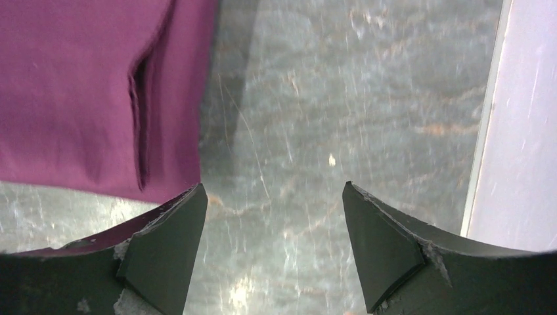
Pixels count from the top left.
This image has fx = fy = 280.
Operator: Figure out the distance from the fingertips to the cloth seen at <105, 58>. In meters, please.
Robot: 0.155
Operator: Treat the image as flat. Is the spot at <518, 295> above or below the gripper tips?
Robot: below
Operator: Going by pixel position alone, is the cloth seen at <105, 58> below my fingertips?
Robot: no
